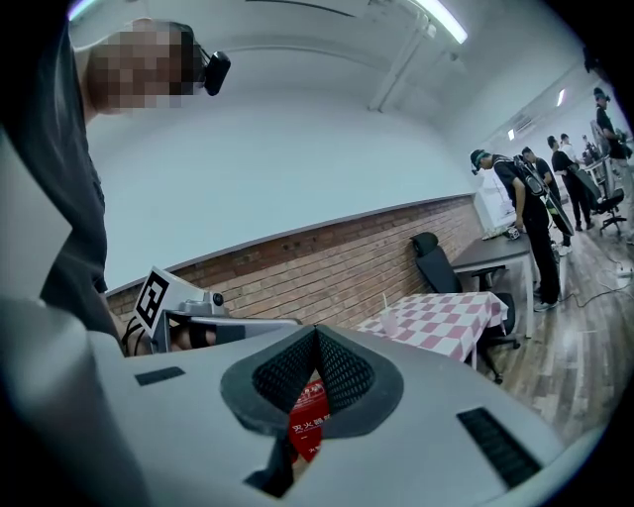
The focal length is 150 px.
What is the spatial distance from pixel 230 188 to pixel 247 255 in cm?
40.7

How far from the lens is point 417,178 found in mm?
1229

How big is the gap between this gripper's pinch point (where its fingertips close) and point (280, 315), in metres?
0.809

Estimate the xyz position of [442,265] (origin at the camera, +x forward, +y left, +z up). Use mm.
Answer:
(1029, -1042, -116)

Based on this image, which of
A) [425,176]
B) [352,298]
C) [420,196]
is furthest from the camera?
[425,176]

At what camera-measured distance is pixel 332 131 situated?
1.070 meters

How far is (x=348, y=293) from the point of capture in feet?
3.104

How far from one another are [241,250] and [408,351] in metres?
0.941

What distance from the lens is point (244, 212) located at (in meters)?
0.751

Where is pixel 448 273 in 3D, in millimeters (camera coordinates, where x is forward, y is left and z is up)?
(1009, -1097, -183)

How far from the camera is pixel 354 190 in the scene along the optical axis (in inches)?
38.15

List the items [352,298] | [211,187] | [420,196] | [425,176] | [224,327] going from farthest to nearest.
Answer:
[425,176] > [420,196] > [352,298] > [211,187] > [224,327]

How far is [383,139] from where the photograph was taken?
1.253 metres

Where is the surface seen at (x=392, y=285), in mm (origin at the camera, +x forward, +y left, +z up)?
(1039, -569, -253)

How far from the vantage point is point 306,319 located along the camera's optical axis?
850mm

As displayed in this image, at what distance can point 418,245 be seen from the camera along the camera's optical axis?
39.43 inches

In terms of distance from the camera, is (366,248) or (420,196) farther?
(420,196)

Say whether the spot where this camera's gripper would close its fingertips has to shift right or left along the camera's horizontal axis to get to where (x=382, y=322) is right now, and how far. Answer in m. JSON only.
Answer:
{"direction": "right", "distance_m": 0.329}

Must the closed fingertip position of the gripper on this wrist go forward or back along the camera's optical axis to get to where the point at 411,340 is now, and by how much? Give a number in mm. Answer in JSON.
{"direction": "forward", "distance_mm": 418}

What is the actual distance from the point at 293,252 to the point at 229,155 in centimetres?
75.5

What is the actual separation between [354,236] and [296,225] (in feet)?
1.480

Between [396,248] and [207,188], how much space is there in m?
1.381

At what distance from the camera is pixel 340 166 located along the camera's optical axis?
98.7 centimetres

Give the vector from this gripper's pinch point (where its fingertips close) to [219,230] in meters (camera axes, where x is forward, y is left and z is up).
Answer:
(0.595, 0.503, 0.167)

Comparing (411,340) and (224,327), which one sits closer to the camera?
(224,327)

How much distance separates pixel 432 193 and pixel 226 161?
1802 millimetres

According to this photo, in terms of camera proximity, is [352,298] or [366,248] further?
[366,248]
